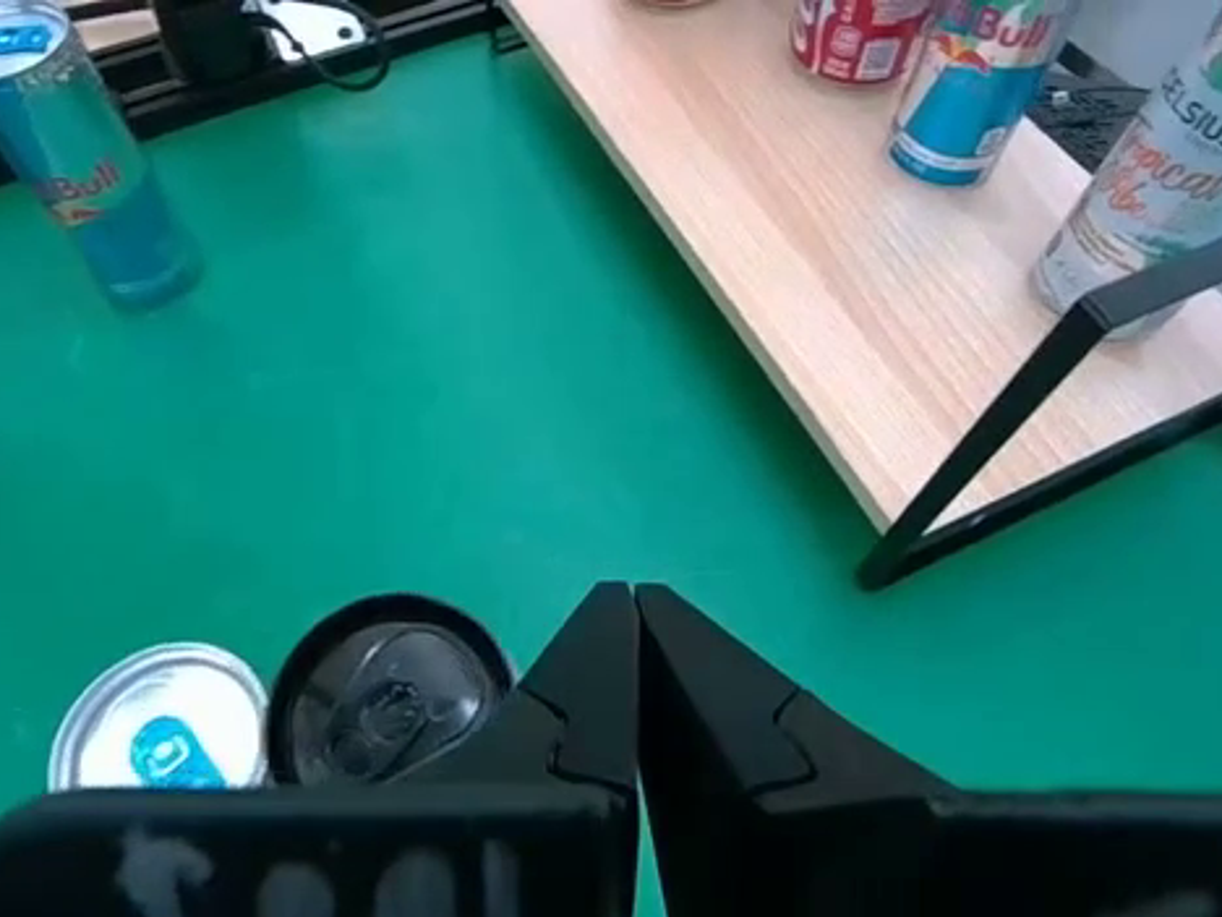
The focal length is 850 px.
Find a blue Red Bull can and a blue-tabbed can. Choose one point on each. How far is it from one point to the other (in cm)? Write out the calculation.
Blue Red Bull can: pixel (993, 43), depth ≈ 34.0 cm
Blue-tabbed can: pixel (11, 61), depth ≈ 32.6 cm
Difference across the image ≈ 39.0 cm
Depth difference = 34.0 − 32.6 = 1.4 cm
Straight-line distance = √(difference across the image² + depth difference²) = √(39.0² + 1.4²) = 39.0 cm
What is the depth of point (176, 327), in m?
0.432
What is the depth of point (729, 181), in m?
0.410
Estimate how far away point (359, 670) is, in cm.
18.7
